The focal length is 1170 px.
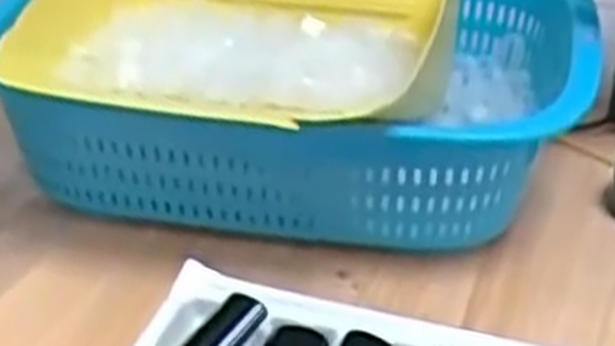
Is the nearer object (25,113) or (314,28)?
(25,113)

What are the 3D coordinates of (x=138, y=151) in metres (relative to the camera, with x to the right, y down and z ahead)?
(-0.100, -0.013, 0.683)

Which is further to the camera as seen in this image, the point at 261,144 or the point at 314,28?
the point at 314,28

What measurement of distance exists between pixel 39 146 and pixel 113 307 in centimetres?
12.7

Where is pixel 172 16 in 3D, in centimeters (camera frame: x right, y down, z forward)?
(-9.2, -10.7, 79.9)

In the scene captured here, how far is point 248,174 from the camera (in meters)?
0.676

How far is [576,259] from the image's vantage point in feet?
2.413

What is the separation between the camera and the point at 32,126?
71.3 centimetres

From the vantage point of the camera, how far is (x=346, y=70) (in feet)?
2.446

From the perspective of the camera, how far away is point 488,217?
69.2cm

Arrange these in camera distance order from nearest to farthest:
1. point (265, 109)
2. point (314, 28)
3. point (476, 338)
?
1. point (476, 338)
2. point (265, 109)
3. point (314, 28)

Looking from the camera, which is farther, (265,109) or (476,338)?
(265,109)

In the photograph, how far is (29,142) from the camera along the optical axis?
0.727 m

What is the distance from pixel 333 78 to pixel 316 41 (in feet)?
0.278

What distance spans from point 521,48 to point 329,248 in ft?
0.748

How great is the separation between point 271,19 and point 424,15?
0.370 ft

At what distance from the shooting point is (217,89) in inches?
28.22

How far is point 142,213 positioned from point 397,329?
0.196 meters

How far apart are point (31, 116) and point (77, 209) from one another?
0.072m

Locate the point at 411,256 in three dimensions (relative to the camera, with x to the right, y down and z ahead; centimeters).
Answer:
(6.3, 5.1, 70.7)

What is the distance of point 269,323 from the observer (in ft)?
2.058

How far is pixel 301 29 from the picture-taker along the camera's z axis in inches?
32.22

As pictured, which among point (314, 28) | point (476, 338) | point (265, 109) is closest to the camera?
point (476, 338)
